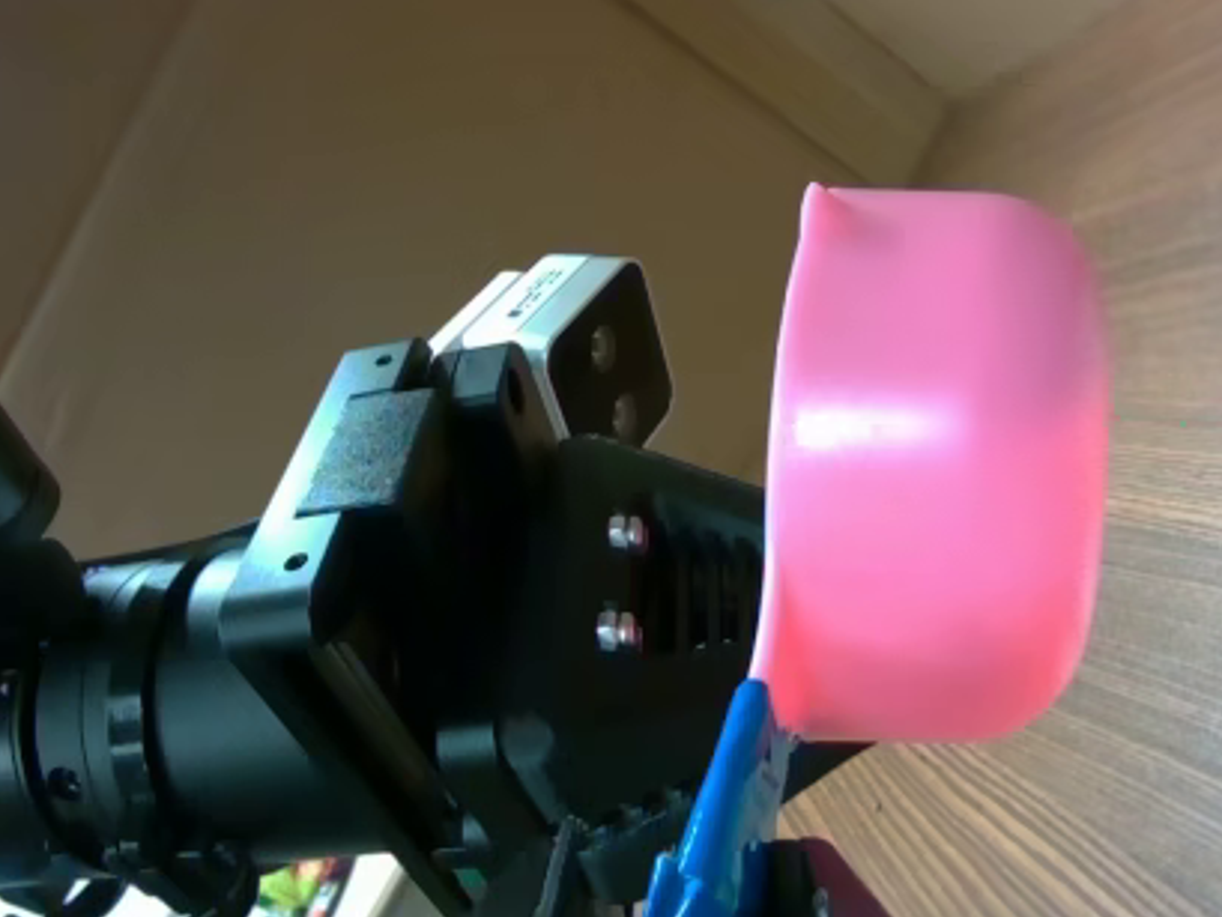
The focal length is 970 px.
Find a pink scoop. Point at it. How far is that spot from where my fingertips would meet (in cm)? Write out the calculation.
Where the fingertips would meet: pixel (678, 882), depth ≈ 9.5 cm
Pink scoop: pixel (939, 410), depth ≈ 10.2 cm
Ahead = object depth − fingertip depth = 10.2 − 9.5 = 0.7 cm
Right of the fingertips ≈ 2.8 cm
Down from the fingertips ≈ -4.7 cm
Total distance = √(ahead² + right² + down²) = √(0.7² + 2.8² + (-4.7)²) = 5.5 cm
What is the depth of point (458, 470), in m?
0.151
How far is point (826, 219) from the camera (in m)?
0.113
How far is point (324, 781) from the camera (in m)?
0.145
